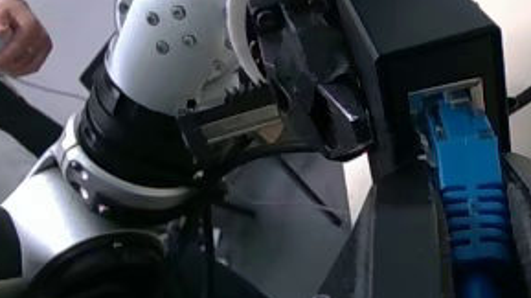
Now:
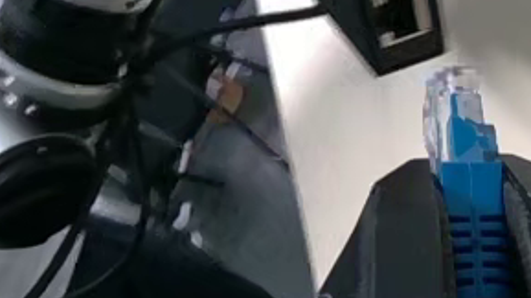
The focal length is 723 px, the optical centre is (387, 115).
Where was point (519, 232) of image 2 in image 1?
on the gripper
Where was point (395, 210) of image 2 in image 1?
on the gripper
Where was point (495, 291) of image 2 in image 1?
on the gripper
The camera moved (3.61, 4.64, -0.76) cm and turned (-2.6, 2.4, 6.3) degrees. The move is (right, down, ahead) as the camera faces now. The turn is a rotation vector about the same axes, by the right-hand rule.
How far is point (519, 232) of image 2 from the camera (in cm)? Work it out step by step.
Match in image 1: it moves with the camera, so can't triangulate
Depth by eye ≈ 7.7 cm
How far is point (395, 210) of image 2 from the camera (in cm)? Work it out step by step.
Match in image 1: it moves with the camera, so can't triangulate
Depth by eye ≈ 7.6 cm
